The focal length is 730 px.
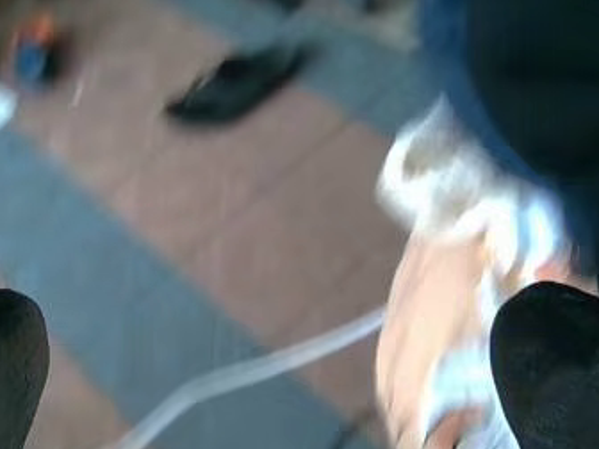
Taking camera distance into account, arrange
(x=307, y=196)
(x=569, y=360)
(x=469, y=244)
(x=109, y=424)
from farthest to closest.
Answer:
(x=307, y=196) > (x=109, y=424) > (x=469, y=244) > (x=569, y=360)

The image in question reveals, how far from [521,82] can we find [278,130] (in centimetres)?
92.4

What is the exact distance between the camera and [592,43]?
0.20 meters

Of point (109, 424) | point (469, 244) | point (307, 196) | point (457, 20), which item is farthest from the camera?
point (307, 196)

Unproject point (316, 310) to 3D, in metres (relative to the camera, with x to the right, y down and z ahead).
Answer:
(0.021, 0.115, 0.961)

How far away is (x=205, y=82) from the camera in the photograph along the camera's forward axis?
114.7 centimetres

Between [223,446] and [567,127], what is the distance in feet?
2.48

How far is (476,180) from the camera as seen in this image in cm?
26.2

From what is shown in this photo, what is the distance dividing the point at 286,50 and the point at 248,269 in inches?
15.33

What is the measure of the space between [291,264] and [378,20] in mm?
473

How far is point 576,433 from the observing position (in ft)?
0.27

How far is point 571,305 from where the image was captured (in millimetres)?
94

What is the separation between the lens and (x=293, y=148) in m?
1.10

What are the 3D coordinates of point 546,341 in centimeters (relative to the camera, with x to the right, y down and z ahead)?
(3.1, 1.5, 9.3)

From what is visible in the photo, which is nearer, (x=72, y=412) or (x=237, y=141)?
(x=72, y=412)

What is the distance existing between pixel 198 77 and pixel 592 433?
1.17 meters

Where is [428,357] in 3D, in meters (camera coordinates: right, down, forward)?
(0.049, 0.051, 0.283)

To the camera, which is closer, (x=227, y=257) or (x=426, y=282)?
(x=426, y=282)

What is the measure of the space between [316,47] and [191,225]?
379 millimetres

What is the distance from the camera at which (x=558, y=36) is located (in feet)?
0.65

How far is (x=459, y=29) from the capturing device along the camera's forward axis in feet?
0.72

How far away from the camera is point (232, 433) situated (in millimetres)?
889

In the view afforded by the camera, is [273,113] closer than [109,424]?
No
